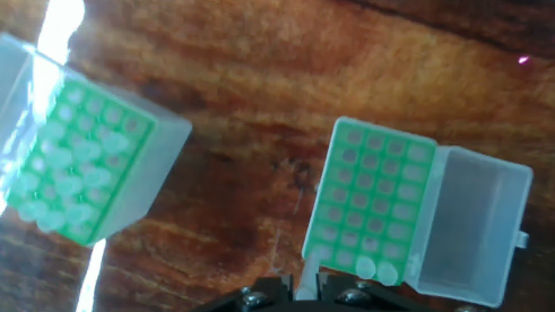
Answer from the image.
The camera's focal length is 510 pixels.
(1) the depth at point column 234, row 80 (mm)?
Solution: It's roughly 553 millimeters from the lens.
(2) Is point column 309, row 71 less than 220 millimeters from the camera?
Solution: No
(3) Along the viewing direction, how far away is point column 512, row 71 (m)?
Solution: Estimated at 0.518 meters.
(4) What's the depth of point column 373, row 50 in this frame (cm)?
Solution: 53.4 centimeters, roughly.
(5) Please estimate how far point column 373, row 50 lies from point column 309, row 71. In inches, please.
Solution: Somewhere around 2.8 inches.
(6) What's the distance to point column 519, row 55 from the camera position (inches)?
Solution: About 20.4 inches.
